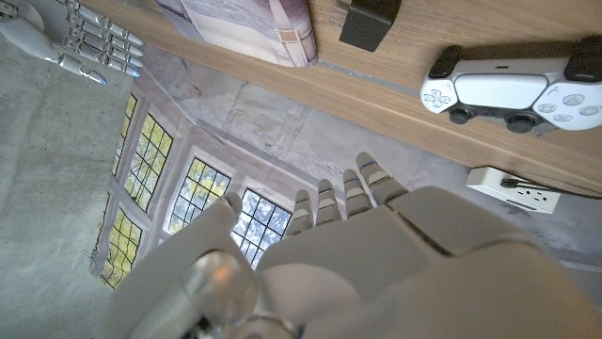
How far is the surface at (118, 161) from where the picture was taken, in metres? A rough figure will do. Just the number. 0.90
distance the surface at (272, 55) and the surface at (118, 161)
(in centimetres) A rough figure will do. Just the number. 93
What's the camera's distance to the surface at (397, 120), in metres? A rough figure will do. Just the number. 0.46
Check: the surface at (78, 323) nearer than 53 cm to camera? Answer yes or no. no
